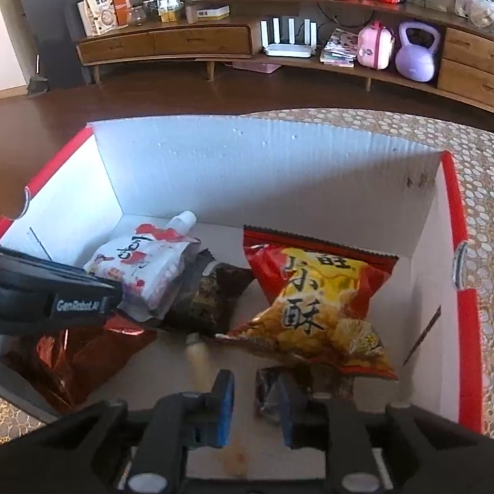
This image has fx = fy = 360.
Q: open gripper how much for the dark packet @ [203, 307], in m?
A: Close to 0.040 m.
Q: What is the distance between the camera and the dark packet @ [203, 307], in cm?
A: Somewhere near 23.6 cm.
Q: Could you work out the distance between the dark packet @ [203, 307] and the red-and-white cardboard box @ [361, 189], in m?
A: Estimated: 0.139 m.
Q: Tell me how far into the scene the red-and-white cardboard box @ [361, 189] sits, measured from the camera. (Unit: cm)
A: About 24.5 cm from the camera.
